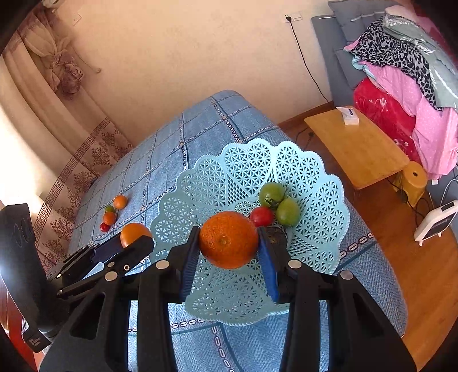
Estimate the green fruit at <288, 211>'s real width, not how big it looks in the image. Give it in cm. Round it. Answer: The estimated width of the green fruit at <288, 211> is 3 cm.
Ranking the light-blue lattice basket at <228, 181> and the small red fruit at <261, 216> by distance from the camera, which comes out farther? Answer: Between the light-blue lattice basket at <228, 181> and the small red fruit at <261, 216>, the more distant from the lens is the light-blue lattice basket.
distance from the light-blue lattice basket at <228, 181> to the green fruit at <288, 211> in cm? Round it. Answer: As the crow flies, the light-blue lattice basket at <228, 181> to the green fruit at <288, 211> is 10 cm.
